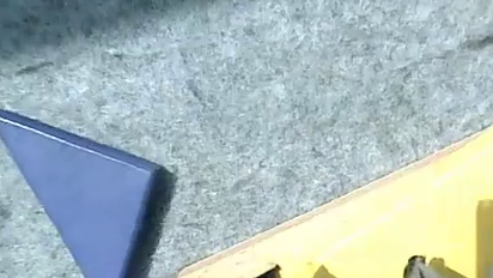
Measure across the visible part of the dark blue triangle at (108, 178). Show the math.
Actual span: about 3.1 cm
Edges: (48, 215), (142, 158)
Apparent span = sqrt((142 - 48)^2 + (215 - 158)^2) = 110 px
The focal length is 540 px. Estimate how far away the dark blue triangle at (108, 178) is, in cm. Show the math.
Distance from the camera = focal length * actual span / apparent span = 540 * 3.1 / 110 = 15.2 cm
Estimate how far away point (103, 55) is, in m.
0.15
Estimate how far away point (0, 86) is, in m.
0.15
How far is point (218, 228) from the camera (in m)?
0.16
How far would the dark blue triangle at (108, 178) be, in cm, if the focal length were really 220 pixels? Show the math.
Distance from the camera = focal length * actual span / apparent span = 220 * 3.1 / 110 = 6.2 cm
